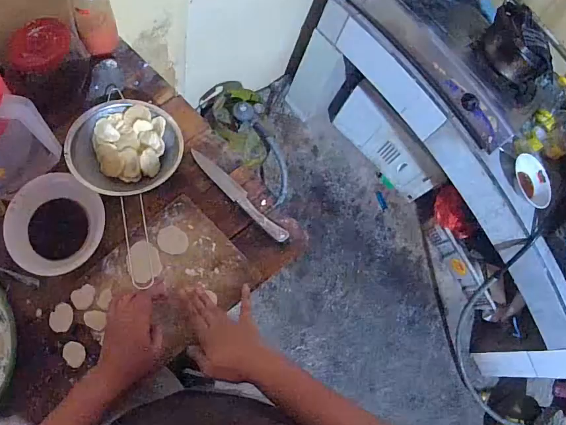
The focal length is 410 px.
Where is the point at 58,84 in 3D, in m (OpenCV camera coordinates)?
(-0.352, -0.219, 0.568)

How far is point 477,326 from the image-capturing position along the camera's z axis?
1.530 m

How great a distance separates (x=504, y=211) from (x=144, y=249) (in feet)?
3.311

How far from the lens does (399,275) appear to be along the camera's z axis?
5.203ft

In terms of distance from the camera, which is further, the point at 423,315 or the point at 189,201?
the point at 423,315

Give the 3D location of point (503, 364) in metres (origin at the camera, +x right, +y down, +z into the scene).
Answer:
(1.000, 0.607, 1.498)

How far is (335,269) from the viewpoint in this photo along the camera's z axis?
1.517 meters

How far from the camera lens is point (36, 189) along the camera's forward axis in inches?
20.77

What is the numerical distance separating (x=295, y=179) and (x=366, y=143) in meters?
0.346

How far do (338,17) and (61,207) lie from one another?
1.030 metres

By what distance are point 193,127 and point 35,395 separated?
511 millimetres

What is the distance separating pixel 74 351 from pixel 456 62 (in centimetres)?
115.3

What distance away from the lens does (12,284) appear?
0.516 metres

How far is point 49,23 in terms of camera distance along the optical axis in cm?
53.4

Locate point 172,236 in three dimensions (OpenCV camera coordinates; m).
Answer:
(-0.165, 0.035, 0.593)

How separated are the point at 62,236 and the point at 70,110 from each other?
0.213 m

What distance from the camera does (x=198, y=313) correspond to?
1.758 ft

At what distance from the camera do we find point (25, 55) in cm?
52.2

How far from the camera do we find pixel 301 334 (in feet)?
4.663
